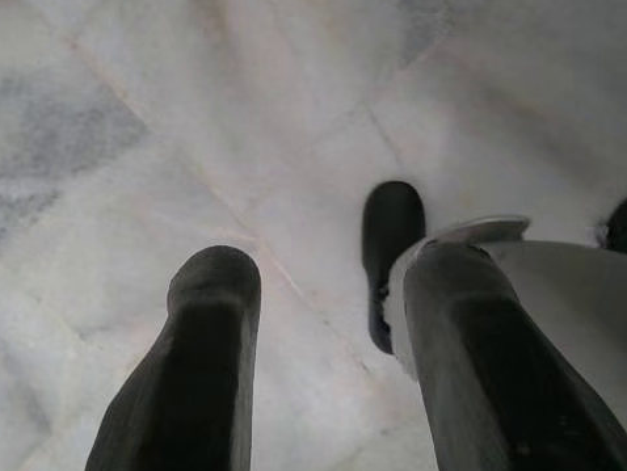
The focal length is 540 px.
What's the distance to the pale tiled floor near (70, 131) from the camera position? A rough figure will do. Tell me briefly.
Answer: Close to 60cm.
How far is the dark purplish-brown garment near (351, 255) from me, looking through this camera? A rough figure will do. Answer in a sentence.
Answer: I don't see any dark purplish-brown garment in this image.
